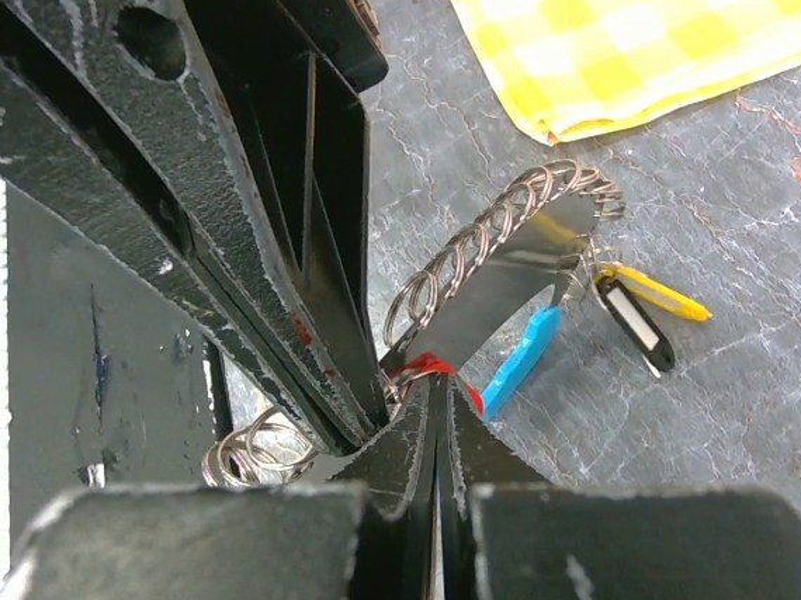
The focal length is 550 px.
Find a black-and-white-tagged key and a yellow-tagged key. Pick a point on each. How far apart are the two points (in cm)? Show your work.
Black-and-white-tagged key: pixel (620, 302), depth ≈ 23.4 cm
Yellow-tagged key: pixel (651, 290), depth ≈ 24.2 cm
Gap in the image plane ≈ 1.7 cm
Depth gap = 24.2 - 23.4 = 0.8 cm
Total distance = sqrt(gap in the image plane^2 + depth gap^2) = sqrt(1.7^2 + 0.8^2) = 1.9 cm
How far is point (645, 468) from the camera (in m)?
0.227
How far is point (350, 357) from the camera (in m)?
0.108
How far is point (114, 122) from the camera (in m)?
0.082
